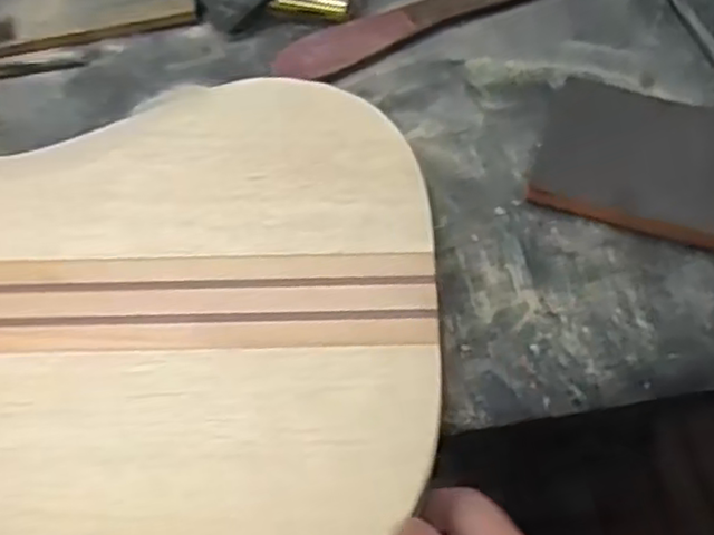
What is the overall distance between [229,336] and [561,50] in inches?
12.35

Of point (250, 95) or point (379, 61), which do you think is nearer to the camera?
point (250, 95)

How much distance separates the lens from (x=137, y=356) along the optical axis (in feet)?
1.313

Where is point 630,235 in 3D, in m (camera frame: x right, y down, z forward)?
(0.163, -0.018, 0.458)

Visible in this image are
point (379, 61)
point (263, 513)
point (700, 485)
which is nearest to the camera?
point (263, 513)

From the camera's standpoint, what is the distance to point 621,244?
458mm

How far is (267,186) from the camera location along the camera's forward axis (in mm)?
451

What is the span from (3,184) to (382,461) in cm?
28.4

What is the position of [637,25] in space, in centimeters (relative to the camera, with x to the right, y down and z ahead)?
(19.8, -17.1, 55.2)

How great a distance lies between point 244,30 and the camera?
0.570 m

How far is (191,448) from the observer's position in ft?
1.222

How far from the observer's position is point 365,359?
389 millimetres

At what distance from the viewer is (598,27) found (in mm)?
554

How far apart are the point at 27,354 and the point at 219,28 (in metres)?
0.286

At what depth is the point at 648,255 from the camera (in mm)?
453

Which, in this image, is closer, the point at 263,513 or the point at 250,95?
the point at 263,513

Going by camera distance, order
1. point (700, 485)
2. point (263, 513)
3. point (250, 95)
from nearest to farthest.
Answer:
point (263, 513), point (250, 95), point (700, 485)

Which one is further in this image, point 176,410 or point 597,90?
point 597,90

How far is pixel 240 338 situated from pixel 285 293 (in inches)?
1.37

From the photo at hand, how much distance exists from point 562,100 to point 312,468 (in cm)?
29.9

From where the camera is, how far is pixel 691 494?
747 millimetres

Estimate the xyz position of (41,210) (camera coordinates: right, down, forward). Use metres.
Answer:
(-0.183, -0.033, 0.452)
